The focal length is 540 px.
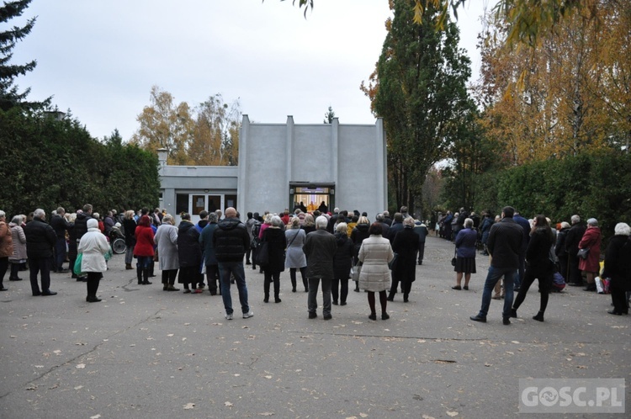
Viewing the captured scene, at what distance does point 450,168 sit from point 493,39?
123 ft

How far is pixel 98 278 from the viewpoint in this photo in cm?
1144

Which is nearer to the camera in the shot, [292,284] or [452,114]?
[292,284]

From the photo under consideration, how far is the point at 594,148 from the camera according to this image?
21297mm

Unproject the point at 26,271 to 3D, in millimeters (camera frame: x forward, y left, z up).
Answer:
(16562, 8942, -1913)

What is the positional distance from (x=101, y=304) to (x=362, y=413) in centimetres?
783

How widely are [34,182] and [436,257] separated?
1557 cm

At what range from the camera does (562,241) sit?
15.0m

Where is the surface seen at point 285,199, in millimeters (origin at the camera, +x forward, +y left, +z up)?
(34375, 1918, 621)

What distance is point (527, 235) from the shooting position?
13.0 m

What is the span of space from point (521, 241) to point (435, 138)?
32389 mm

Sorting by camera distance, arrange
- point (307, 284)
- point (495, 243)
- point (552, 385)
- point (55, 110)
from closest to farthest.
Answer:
1. point (552, 385)
2. point (495, 243)
3. point (307, 284)
4. point (55, 110)

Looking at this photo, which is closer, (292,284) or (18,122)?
(292,284)

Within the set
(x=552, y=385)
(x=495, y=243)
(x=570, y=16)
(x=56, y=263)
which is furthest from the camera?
(x=56, y=263)

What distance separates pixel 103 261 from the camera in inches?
449

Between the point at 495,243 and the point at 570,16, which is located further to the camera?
the point at 495,243

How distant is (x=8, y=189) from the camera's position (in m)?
15.9

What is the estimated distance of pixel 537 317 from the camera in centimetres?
993

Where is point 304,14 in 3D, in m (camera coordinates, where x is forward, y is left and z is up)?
(6.82, 0.13, 2.48)

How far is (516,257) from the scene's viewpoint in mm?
9492

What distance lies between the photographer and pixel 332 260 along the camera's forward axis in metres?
10.3

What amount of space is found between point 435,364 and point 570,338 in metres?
3.02

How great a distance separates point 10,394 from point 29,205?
12.6 m
